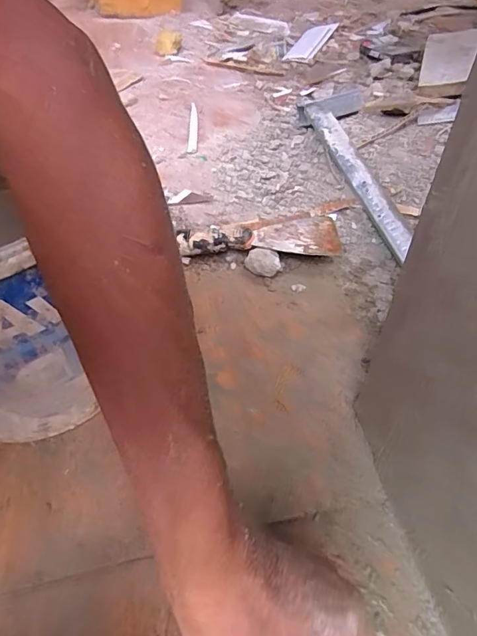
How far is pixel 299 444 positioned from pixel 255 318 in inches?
5.12

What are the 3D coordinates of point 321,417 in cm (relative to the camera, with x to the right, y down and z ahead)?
(7.0, 8.0, 40.0)

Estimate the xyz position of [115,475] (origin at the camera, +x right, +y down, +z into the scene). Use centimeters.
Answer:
(-9.3, 11.7, 38.1)

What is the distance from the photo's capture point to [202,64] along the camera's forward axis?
32.09 inches

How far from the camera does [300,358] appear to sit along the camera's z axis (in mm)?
436

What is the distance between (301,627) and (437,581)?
0.138 m

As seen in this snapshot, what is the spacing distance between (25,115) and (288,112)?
58.2cm

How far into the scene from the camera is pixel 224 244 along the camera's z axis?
1.627 feet

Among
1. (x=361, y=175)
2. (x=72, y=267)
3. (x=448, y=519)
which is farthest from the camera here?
(x=361, y=175)

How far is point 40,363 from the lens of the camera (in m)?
0.329

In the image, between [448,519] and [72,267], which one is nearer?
[72,267]

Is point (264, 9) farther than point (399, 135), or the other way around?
point (264, 9)

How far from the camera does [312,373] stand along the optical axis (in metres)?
0.426

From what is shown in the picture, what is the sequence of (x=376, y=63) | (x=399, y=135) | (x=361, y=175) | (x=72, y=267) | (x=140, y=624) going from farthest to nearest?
(x=376, y=63) > (x=399, y=135) > (x=361, y=175) > (x=140, y=624) > (x=72, y=267)

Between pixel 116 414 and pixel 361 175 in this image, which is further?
pixel 361 175

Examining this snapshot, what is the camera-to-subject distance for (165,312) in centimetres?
21.2

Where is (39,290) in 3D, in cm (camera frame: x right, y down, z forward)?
(-12.0, -1.9, 28.9)

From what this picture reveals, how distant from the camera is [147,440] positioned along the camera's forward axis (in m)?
0.215

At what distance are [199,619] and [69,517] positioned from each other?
0.189 metres

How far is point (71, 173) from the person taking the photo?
0.192m

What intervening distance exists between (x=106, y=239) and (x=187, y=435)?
0.091 m

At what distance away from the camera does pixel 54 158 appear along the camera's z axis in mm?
192

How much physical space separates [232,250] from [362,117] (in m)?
0.293
